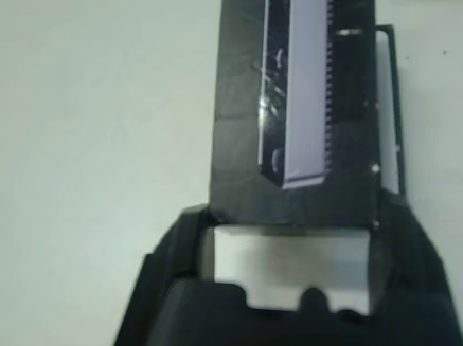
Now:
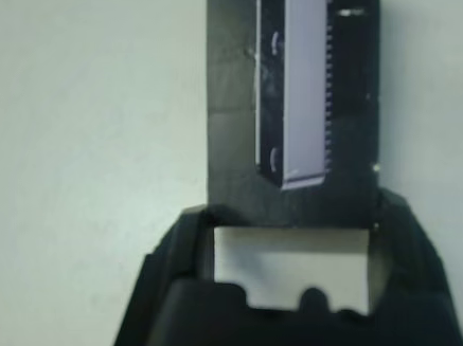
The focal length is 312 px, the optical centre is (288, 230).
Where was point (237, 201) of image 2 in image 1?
moved
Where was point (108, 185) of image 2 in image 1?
[173, 176]
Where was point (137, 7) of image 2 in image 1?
[217, 45]
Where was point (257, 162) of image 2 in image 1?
moved
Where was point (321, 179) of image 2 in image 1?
moved
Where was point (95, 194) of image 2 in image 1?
[161, 181]
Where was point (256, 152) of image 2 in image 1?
moved
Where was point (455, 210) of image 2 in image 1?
out of view
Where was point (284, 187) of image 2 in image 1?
moved
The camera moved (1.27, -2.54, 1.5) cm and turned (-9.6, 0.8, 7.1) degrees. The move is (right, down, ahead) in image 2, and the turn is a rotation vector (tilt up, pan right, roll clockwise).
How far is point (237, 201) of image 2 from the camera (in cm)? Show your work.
Match in image 1: it moved, so can't triangulate
Depth: about 10.2 cm
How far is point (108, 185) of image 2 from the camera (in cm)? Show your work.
Match in image 1: (173, 176)
Lens distortion: small
Without the rotation = (173, 176) rotated by (9.6, -0.8, -7.1) degrees = (154, 136)
Shift in y = 136 - 185 = -49 px
Pixels from centre = 136 - 230 = -94 px
Depth = (focal length * move down - pixels from centre * move ahead) / shift = (312 * (-2.54) - (-94) * 1.5) / (-49) = (-792.48 - (-141)) / (-49) = -651.48 / (-49) = 13.3 cm
